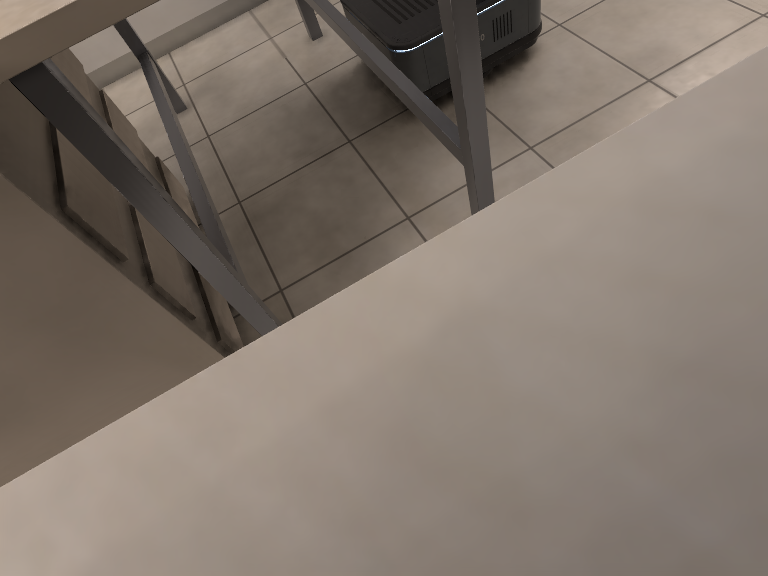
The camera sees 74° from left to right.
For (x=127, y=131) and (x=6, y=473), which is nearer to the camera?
(x=6, y=473)

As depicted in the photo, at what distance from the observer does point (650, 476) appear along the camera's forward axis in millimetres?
189

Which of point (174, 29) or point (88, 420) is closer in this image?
point (88, 420)

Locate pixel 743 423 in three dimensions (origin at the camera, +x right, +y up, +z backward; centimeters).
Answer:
(13.5, -5.1, -19.1)

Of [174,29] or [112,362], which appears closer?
[112,362]

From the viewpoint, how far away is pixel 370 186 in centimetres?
150.3

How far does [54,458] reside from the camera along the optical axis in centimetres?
25.7

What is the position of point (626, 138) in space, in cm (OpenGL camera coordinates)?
(13.2, 8.1, -27.6)

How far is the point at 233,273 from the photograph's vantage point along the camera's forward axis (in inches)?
40.58

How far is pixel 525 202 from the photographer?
270 mm

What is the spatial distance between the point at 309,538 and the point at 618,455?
127mm

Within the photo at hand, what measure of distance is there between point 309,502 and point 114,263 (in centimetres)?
74.7

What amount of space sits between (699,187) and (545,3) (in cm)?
182.4

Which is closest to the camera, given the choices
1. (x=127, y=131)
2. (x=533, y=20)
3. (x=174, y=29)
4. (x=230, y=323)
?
(x=230, y=323)

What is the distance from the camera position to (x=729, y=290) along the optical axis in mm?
219

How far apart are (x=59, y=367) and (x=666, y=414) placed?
1005mm

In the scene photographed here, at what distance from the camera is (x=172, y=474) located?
23.7cm

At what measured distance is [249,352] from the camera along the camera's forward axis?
0.262 m

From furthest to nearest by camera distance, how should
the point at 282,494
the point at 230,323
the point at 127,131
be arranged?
the point at 127,131 > the point at 230,323 > the point at 282,494

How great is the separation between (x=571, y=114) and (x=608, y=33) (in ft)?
1.234

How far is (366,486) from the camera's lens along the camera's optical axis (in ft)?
0.698

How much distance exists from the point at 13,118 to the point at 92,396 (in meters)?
0.531

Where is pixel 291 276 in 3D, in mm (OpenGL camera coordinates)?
(-254, 32, -1395)
